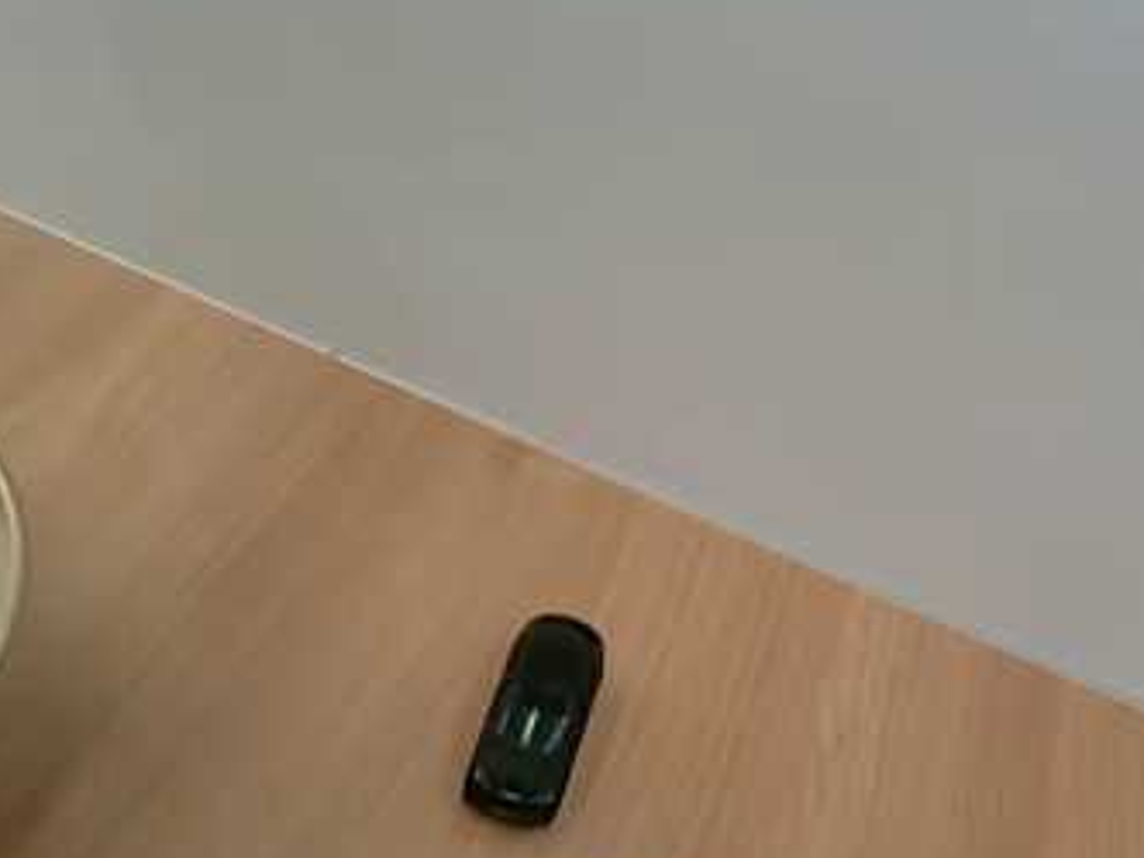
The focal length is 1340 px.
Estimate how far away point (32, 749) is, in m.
0.34
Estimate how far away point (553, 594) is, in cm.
43.2
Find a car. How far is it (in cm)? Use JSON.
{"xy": [539, 718], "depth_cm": 37.5}
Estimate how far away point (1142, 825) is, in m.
0.45
